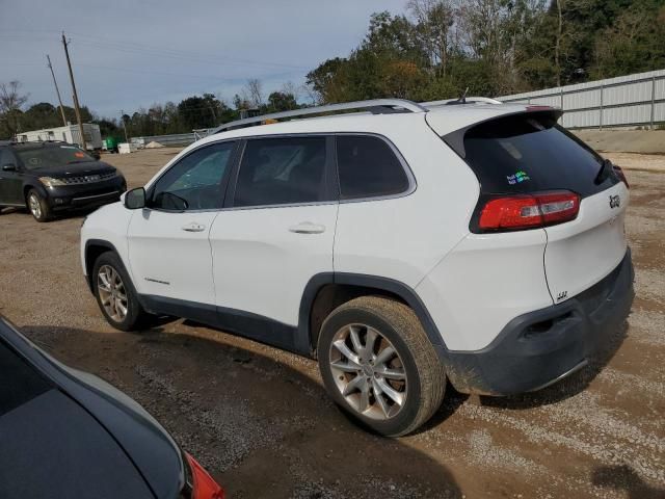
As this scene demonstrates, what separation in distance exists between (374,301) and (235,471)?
3.82ft

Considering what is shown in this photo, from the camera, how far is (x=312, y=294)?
3.18 meters

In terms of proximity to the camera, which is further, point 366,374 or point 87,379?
point 366,374

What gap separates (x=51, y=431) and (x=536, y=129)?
276cm

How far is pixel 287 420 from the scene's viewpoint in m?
3.30

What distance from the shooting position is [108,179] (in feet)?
38.9

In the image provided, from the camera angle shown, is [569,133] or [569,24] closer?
[569,133]

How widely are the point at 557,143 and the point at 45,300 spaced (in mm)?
5560

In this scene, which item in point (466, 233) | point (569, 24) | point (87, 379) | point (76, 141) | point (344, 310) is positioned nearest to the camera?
point (87, 379)

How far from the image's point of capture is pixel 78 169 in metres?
11.6

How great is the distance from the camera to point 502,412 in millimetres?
3234

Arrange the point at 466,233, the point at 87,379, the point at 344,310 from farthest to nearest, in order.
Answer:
the point at 344,310
the point at 466,233
the point at 87,379

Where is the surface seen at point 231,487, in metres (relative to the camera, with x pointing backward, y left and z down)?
(-2.73, 0.52, 1.21)

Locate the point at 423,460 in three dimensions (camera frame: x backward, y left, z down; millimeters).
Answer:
(-2840, -481, 1113)

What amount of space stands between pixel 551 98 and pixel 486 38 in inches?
667

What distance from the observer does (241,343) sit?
14.6ft

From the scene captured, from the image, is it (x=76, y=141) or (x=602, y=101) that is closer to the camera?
(x=602, y=101)

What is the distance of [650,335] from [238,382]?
309 centimetres

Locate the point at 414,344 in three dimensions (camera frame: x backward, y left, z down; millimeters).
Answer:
(-2740, -416, 485)

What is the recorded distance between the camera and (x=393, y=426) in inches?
115

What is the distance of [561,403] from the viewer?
325cm

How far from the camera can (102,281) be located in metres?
4.96

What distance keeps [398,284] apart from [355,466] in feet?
3.25
